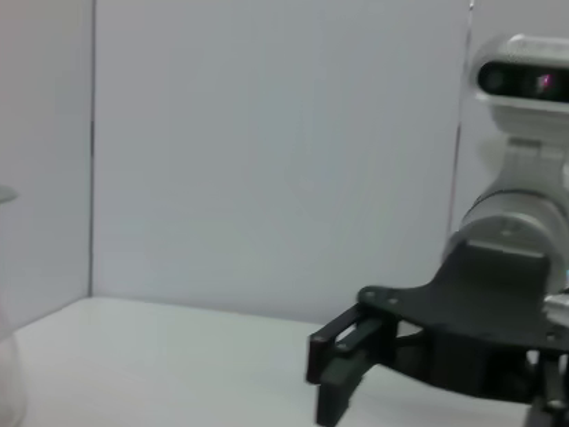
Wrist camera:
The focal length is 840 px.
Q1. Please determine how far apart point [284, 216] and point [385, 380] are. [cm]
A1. 24.3

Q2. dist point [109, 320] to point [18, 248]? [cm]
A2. 12.4

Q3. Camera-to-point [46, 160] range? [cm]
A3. 84.1

